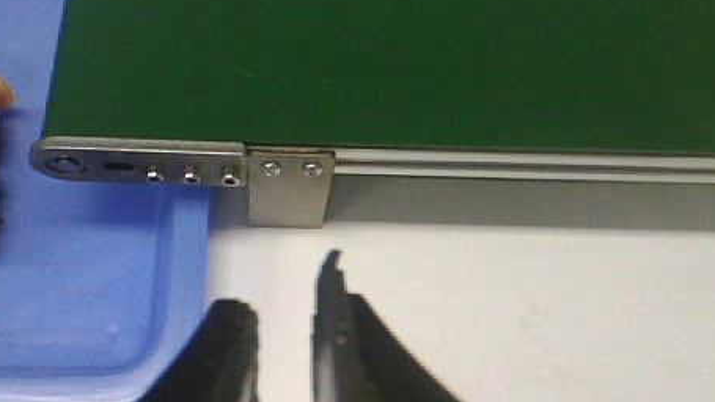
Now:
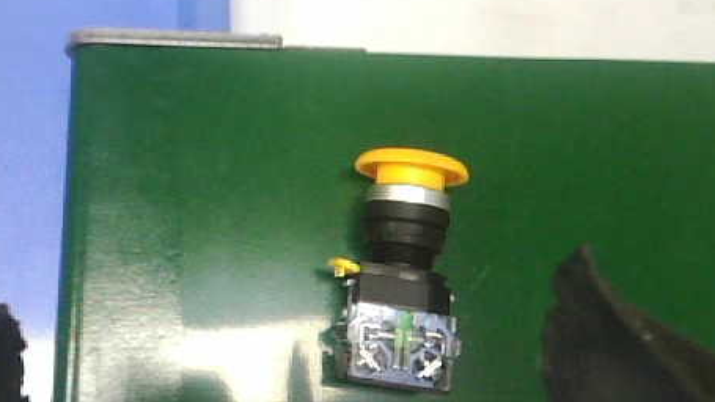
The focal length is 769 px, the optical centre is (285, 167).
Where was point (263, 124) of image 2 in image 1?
out of view
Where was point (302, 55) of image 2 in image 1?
out of view
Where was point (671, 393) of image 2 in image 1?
on the gripper
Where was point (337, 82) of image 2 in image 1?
out of view
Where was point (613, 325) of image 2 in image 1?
on the gripper
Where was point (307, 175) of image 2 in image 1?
out of view
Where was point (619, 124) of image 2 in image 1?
out of view
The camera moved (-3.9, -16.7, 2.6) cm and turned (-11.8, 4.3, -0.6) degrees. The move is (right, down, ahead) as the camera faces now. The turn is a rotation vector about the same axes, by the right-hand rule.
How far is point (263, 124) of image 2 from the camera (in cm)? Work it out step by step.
In image 1: out of view, so can't triangulate
Estimated depth ≈ 28.3 cm
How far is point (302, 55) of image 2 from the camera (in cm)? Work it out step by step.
In image 1: out of view, so can't triangulate
Estimated depth ≈ 29.0 cm
